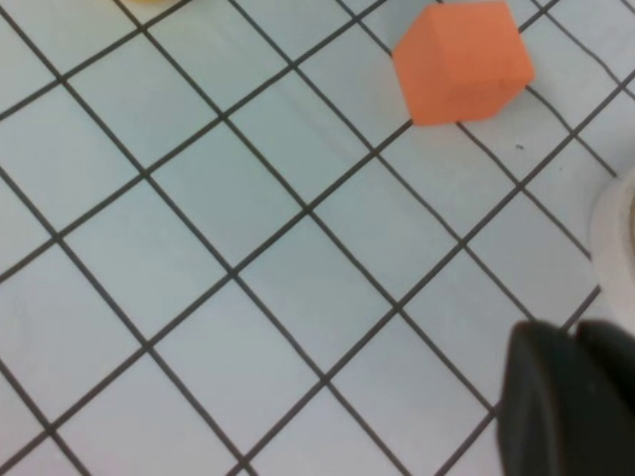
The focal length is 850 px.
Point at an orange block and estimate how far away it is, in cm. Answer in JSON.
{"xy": [461, 58], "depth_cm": 32.9}
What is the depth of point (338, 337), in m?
0.310
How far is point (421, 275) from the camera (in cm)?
32.9
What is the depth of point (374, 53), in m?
0.371
